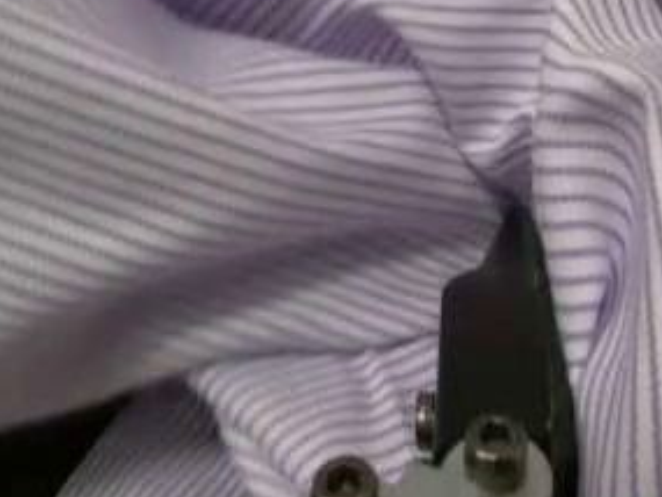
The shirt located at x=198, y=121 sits 0.12 meters from the camera.
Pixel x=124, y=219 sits 0.12 meters from the camera.
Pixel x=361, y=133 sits 0.13 meters from the camera.
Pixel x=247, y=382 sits 0.14 meters from the camera.
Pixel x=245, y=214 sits 0.13 meters from the camera.
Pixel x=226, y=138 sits 0.12 meters from the camera.
